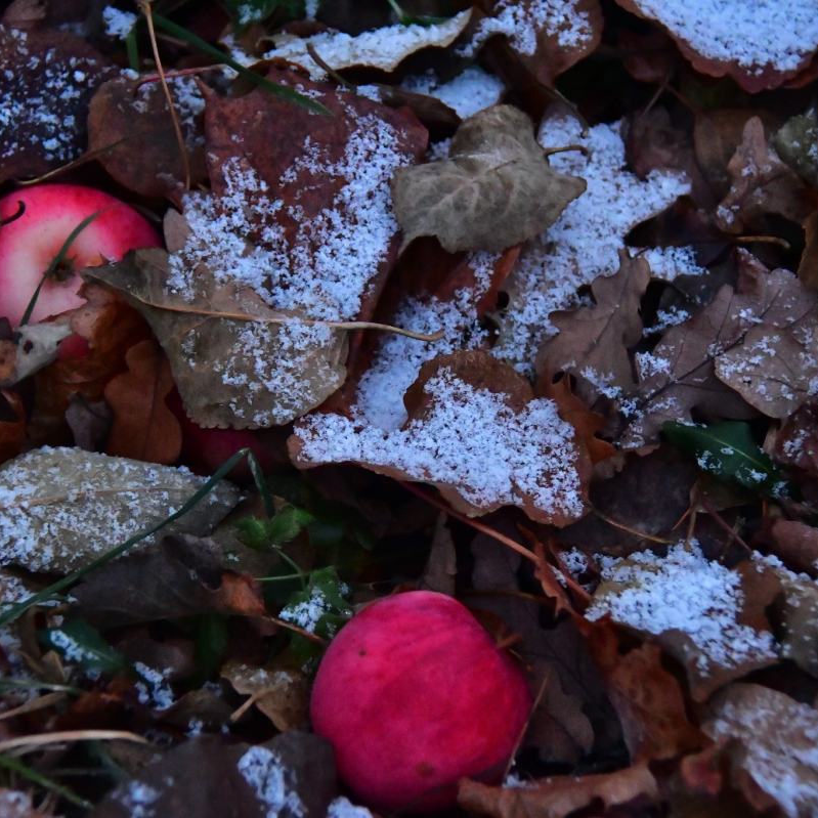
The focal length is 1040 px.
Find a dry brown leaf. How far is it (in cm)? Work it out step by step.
Position in the image: (466, 441)
Edges: (301, 419), (587, 459)
Apparent span = √((587 - 301)² + (459 - 419)²) = 289 px
Physical span ≈ 8.7 cm
Depth = focal length · physical span / apparent span = 1040 · 8.7 / 289 = 31.3 cm
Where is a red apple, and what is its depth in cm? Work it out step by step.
Position in the image: (417, 701)
Edges: (412, 591), (422, 810)
Apparent span = √((422 - 412)² + (810 - 591)²) = 219 px
Physical span ≈ 5.8 cm
Depth = focal length · physical span / apparent span = 1040 · 5.8 / 219 = 27.5 cm
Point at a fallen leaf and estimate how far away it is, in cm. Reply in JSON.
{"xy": [71, 509], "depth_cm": 30.5}
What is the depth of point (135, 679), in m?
0.29
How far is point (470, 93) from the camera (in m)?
0.36
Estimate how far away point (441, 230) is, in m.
0.32
